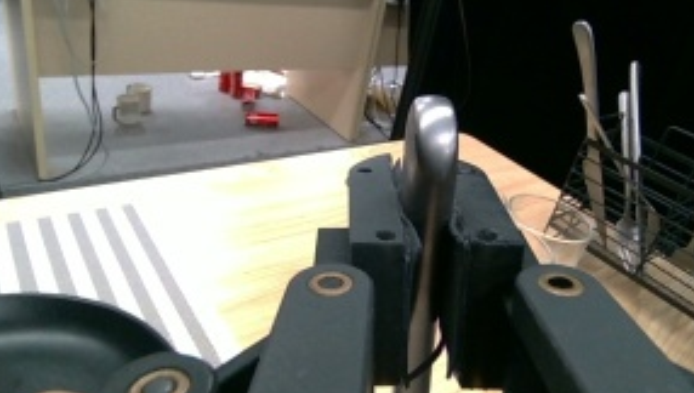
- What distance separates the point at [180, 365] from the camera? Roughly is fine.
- About 6 centimeters.
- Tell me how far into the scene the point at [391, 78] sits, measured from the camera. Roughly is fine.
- About 235 centimeters.
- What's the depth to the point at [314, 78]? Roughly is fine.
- About 242 centimeters.
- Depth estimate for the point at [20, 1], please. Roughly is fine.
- About 136 centimeters.
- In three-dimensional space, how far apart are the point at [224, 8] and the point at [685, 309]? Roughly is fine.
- About 155 centimeters.
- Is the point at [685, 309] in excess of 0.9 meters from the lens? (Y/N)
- N.
